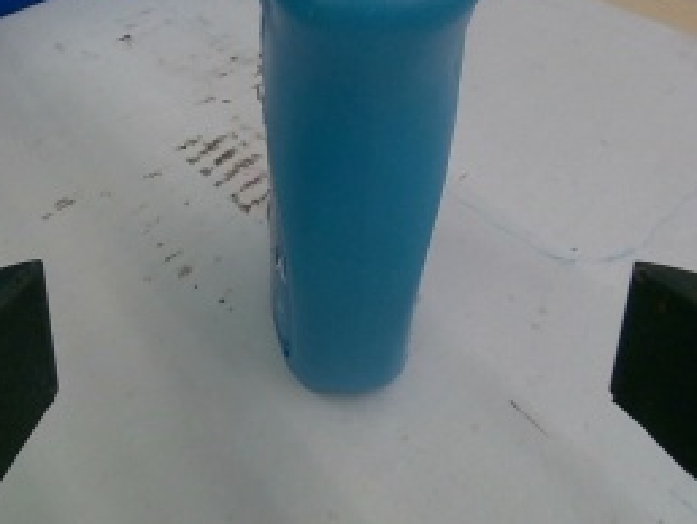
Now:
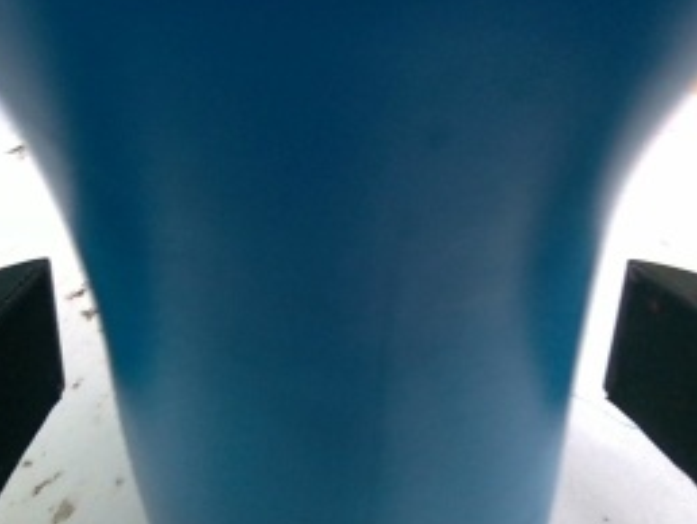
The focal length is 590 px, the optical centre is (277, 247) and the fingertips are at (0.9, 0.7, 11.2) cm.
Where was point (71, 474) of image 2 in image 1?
[187, 252]
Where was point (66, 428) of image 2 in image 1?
[182, 226]
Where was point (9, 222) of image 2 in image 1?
[124, 95]
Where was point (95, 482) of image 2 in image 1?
[203, 258]
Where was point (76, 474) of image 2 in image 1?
[191, 253]
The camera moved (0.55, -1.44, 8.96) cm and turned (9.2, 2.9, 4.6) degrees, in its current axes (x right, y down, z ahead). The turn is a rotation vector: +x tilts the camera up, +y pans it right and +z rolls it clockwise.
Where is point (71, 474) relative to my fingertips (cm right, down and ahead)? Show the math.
Match in image 1: (187, 252)
Lens distortion: small
With the camera's turn undone = (187, 252) rotated by (-9.2, -2.9, -4.6) degrees = (159, 357)
Parallax in y = 357 - 474 = -117 px
Pixels from centre = 357 - 247 = 110 px
Depth = (focal length * move down - pixels from centre * move ahead) / parallax = (590 * (-1.44) - 110 * 8.96) / (-117) = (-849.6 - 985.6) / (-117) = -1835.2 / (-117) = 15.7 cm
Right of the camera = (x - centre x) * depth / focal length = (71 - 277) * 15.7 / 590 = -5.5 cm
Down from the camera = (y - centre y) * depth / focal length = (474 - 247) * 15.7 / 590 = 6.0 cm
From the fingertips = (right, down, depth) - fingertips = (-5.5, 6.0, 15.7) - (0.9, 0.7, 11.2) = (-6.4, 5.3, 4.5) cm
Between the fingers? no
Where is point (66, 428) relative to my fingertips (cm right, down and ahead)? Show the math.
Match in image 1: (182, 226)
Lens distortion: small
With the camera's turn undone = (182, 226) rotated by (-9.2, -2.9, -4.6) degrees = (153, 330)
Parallax in y = 330 - 428 = -98 px
Pixels from centre = 330 - 247 = 83 px
Depth = (focal length * move down - pixels from centre * move ahead) / parallax = (590 * (-1.44) - 83 * 8.96) / (-98) = (-849.6 - 743.68) / (-98) = -1593.28 / (-98) = 16.3 cm
Right of the camera = (x - centre x) * depth / focal length = (66 - 277) * 16.3 / 590 = -5.8 cm
Down from the camera = (y - centre y) * depth / focal length = (428 - 247) * 16.3 / 590 = 5.0 cm
From the fingertips = (right, down, depth) - fingertips = (-5.8, 5.0, 16.3) - (0.9, 0.7, 11.2) = (-6.7, 4.3, 5.1) cm
Between the fingers? no
